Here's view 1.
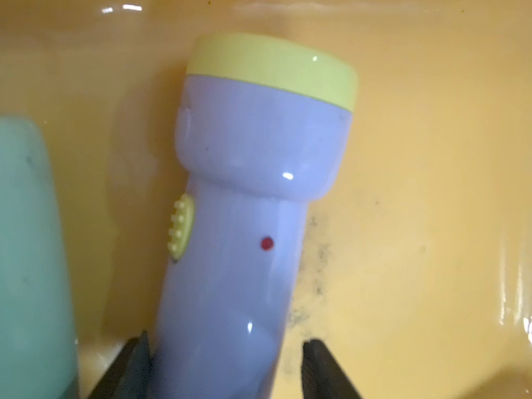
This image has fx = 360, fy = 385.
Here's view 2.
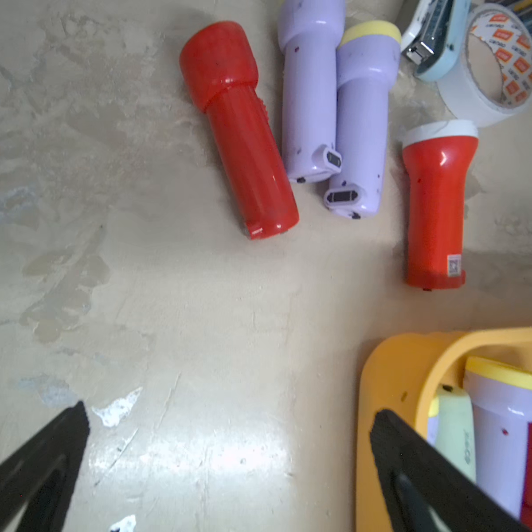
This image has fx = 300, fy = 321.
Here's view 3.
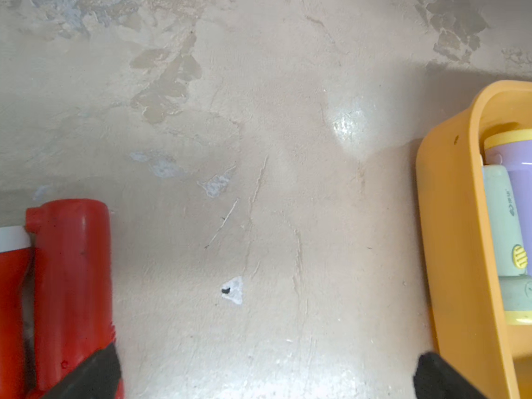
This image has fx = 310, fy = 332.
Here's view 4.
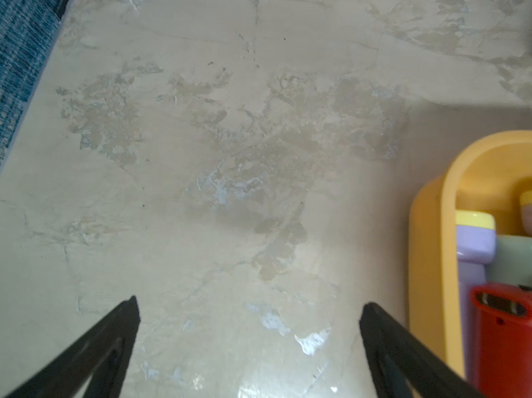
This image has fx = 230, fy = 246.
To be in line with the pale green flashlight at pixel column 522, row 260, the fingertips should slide 18 centimeters right.
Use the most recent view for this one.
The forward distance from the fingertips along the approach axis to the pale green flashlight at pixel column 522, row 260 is 5 centimeters.
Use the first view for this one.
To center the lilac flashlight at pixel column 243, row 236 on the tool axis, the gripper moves 0 centimeters right and 3 centimeters up.
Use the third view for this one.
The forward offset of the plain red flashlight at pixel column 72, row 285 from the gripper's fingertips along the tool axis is 6 centimeters.
